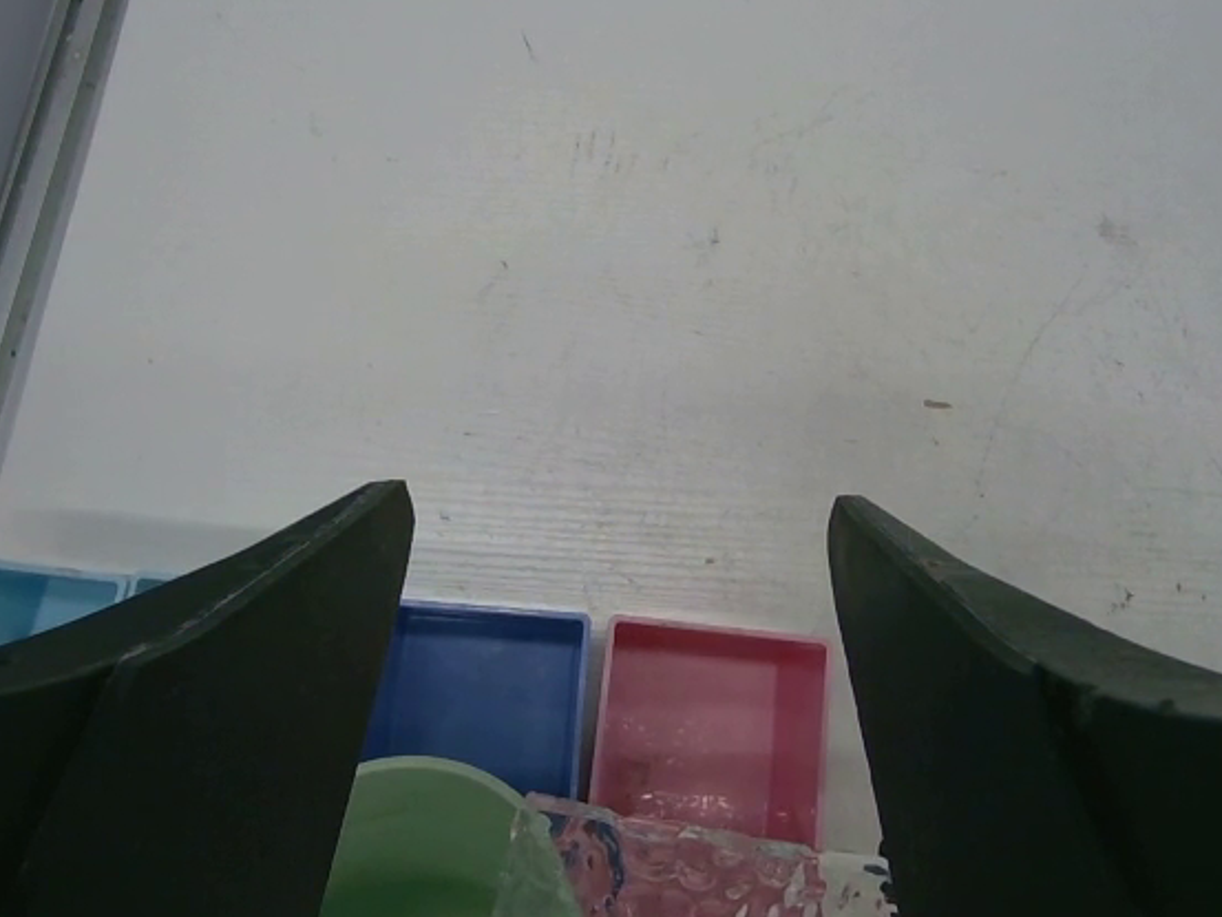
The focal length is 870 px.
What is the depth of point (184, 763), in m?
0.08
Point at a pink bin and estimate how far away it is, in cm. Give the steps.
Location: (710, 730)
Endpoints: (600, 715), (822, 743)
Size in pixels = √((822 − 600)² + (743 − 715)²) = 224 px
Actual size ≈ 8.5 cm
Distance from the camera = focal length × actual size ÷ size in pixels = 870 × 8.5 ÷ 224 = 33.0 cm
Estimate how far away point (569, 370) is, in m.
0.38
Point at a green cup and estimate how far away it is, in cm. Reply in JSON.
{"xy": [425, 829], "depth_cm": 22.1}
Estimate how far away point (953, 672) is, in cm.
8.8
